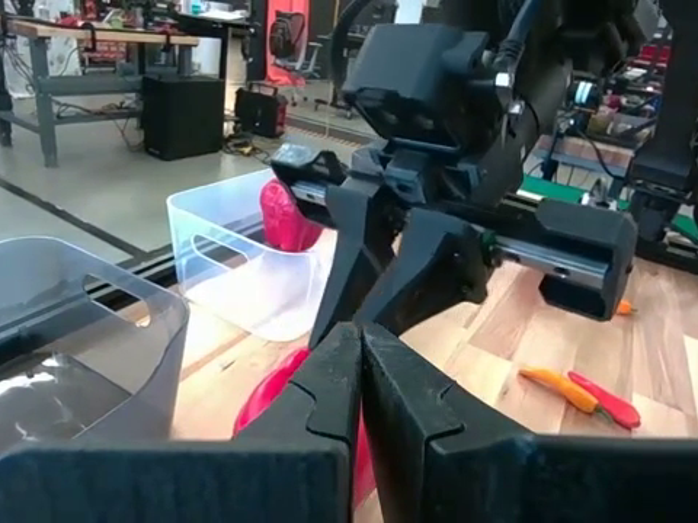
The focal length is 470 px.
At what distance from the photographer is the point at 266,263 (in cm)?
32.5

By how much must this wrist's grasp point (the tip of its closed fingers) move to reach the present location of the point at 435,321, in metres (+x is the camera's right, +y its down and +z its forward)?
(0.073, 0.034, 0.313)

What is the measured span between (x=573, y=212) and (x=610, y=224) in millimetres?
13

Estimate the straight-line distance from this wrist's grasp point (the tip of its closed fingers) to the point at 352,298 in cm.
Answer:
10.7

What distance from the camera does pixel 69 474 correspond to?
0.033 meters

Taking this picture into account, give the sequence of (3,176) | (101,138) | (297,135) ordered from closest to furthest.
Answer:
1. (3,176)
2. (101,138)
3. (297,135)

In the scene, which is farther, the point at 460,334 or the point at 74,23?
the point at 74,23

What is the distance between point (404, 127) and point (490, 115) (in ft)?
0.114

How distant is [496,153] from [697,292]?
51.2cm

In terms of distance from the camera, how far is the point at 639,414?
1.115ft

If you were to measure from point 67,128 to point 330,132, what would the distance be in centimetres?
238.7

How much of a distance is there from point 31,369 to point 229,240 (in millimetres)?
150

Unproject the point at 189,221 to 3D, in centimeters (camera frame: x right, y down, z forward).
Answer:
(-11.9, -3.0, 34.5)

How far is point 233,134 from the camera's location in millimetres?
4253

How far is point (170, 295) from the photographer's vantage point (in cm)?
24.6

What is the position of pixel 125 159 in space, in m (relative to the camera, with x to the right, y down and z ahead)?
(-1.687, -0.775, 3.452)

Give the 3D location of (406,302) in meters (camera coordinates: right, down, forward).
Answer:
(0.024, 0.018, 0.205)

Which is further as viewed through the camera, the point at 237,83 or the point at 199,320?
the point at 237,83

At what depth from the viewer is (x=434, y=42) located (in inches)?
6.98

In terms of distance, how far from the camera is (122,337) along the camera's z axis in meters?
0.322

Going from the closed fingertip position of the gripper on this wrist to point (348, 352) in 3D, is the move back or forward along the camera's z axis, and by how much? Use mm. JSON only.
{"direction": "back", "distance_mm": 23}

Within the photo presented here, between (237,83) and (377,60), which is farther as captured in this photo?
(237,83)

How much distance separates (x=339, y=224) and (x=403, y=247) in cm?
3.8

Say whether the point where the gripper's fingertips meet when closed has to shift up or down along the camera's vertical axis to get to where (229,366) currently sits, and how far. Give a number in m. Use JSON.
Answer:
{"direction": "down", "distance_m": 0.053}

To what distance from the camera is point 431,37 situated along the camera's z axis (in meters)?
0.178

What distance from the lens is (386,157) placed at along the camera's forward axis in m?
0.226

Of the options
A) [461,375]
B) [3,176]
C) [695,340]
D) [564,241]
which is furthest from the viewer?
[3,176]
